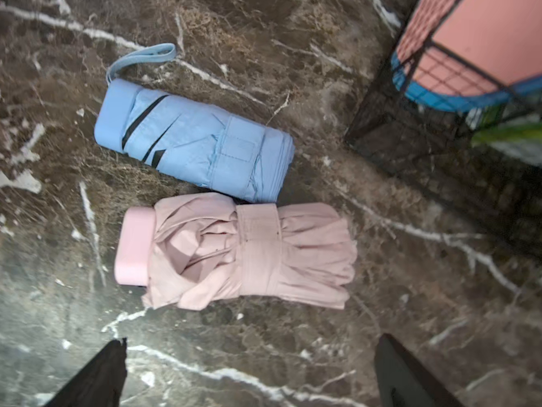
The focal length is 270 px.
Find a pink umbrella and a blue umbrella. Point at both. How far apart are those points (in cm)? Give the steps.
Pink umbrella: pixel (237, 251), depth ≈ 19.3 cm
Blue umbrella: pixel (196, 143), depth ≈ 20.9 cm
Gap across the image ≈ 8.0 cm
Depth gap = 20.9 − 19.3 = 1.6 cm
Straight-line distance = √(gap across the image² + depth gap²) = √(8.0² + 1.6²) = 8.2 cm
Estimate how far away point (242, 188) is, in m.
0.211
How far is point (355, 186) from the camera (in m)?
0.260
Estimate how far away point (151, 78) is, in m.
0.249
